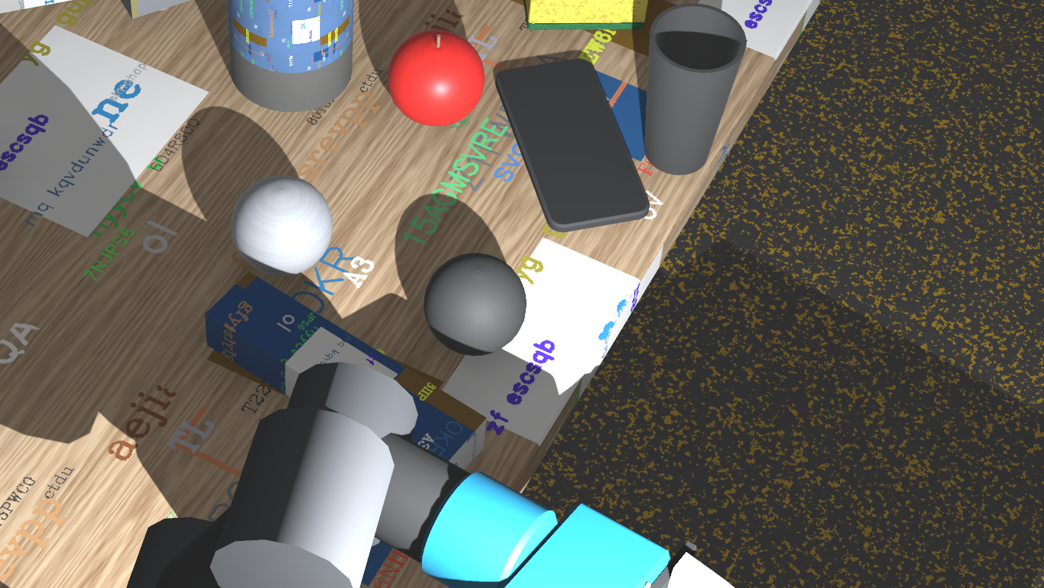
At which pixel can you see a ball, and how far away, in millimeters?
(281, 225), 1429 millimeters

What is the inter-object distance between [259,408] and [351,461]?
1.348 feet

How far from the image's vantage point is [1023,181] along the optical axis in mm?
2533

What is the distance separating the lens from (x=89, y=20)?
1.610 m

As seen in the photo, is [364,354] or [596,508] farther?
[596,508]

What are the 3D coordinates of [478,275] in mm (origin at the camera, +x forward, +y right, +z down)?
(1406, -28, -12)

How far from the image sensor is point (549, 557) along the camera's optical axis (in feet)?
3.632

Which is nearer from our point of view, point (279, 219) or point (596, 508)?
point (279, 219)

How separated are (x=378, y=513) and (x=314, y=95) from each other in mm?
596

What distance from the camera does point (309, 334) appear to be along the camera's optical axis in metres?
1.406

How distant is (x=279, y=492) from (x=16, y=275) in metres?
0.532

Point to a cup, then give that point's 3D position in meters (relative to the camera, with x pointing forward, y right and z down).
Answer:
(686, 91), at (1.483, 0.110, -0.136)

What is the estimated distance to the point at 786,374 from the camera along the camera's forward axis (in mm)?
2336

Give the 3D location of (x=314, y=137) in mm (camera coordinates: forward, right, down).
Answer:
(1557, -146, -110)

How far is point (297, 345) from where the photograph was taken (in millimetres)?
1401

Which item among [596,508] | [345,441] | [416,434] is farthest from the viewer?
[596,508]

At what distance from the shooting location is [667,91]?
4.895 ft

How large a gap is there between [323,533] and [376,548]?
373mm

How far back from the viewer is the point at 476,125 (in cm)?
157.5
